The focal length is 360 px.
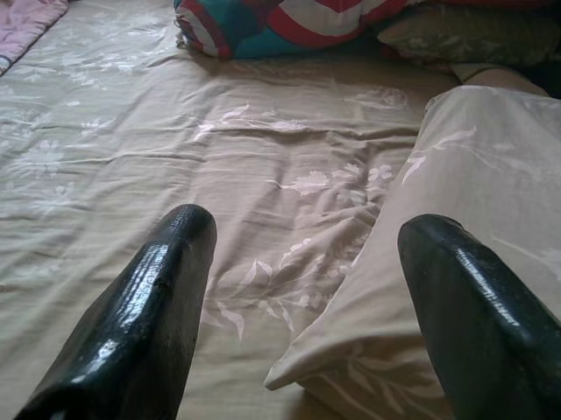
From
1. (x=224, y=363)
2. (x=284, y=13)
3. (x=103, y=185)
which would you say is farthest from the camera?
(x=284, y=13)

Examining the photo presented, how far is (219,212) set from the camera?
0.512 meters

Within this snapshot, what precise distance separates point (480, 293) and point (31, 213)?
0.566 meters

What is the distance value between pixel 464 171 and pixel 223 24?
0.583 m

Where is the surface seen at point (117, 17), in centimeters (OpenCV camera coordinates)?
(-44.7, -52.4, 94.0)

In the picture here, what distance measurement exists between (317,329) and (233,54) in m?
0.683

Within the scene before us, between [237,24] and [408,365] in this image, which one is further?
[237,24]

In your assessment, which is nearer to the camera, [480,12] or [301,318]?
[301,318]

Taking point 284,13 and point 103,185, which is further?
point 284,13

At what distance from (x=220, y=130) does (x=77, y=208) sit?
27.5 cm

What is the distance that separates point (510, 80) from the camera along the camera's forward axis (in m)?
0.752

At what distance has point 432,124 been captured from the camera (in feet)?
1.943

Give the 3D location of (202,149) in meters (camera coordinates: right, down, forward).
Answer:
(-0.138, -0.106, 0.609)

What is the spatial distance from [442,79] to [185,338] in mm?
916

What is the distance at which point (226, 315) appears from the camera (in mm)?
402

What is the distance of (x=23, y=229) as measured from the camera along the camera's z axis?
461 mm

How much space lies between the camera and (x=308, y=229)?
1.641 feet

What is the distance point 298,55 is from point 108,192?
0.570 meters

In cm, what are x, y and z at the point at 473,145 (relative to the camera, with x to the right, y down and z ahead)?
(27.7, -9.3, 50.3)

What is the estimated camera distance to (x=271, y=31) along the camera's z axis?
30.22 inches

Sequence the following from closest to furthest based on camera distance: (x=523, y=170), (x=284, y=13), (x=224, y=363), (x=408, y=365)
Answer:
1. (x=408, y=365)
2. (x=224, y=363)
3. (x=523, y=170)
4. (x=284, y=13)

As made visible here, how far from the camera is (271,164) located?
1.965ft

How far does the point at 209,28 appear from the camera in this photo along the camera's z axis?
75.8 cm
